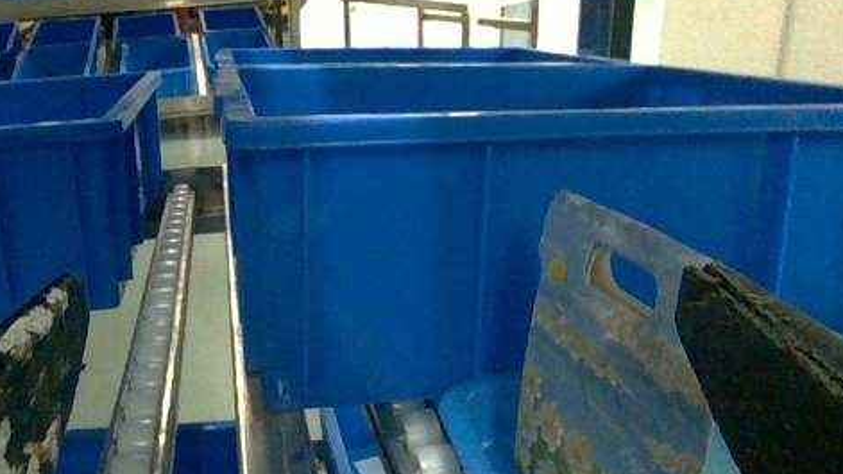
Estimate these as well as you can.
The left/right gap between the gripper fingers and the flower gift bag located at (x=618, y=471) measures 11 centimeters to the right.
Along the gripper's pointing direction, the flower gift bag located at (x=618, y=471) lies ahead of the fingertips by 10 centimeters.
